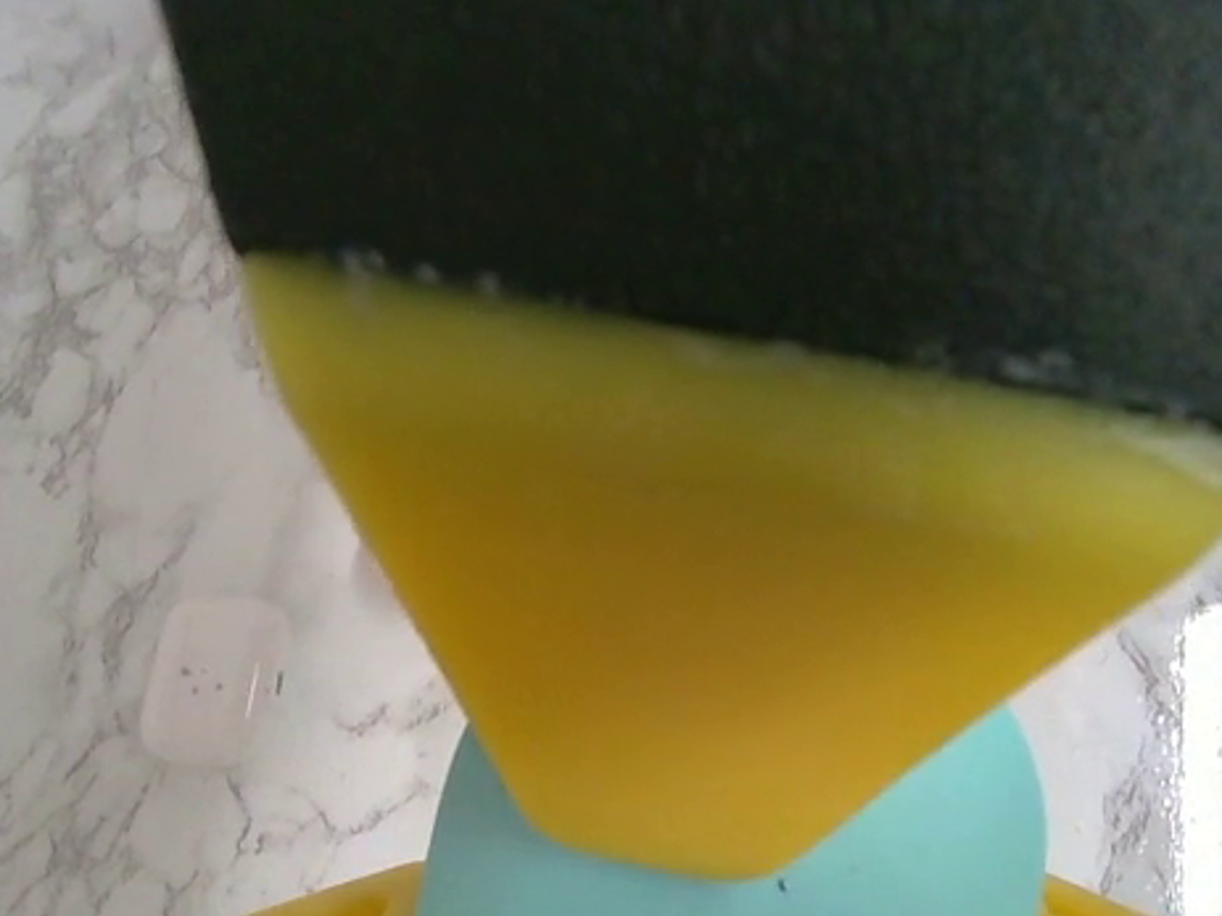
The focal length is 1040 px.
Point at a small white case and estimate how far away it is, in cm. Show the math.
Position in the image: (215, 677)
Edge pixels: (195, 765), (233, 598)
Apparent size = √((233 − 195)² + (765 − 598)²) = 171 px
True size ≈ 6.1 cm
Depth = focal length × true size ÷ apparent size = 1040 × 6.1 ÷ 171 = 37.1 cm
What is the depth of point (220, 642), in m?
0.357
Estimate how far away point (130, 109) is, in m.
0.465
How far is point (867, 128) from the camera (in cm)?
3.3
